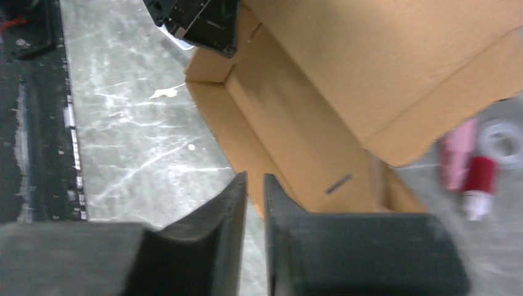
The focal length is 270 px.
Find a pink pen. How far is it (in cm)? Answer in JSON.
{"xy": [460, 139], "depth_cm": 25.5}
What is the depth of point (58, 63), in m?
0.369
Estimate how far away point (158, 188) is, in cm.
29.3
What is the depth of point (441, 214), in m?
0.249
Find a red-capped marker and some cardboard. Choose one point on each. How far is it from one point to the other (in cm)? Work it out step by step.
Red-capped marker: pixel (478, 188), depth ≈ 23.7 cm
Cardboard: pixel (306, 104), depth ≈ 24.7 cm
Offset across the image ≈ 17.1 cm
Depth offset = 24.7 - 23.7 = 1.0 cm
Total distance = sqrt(offset across the image^2 + depth offset^2) = sqrt(17.1^2 + 1.0^2) = 17.1 cm
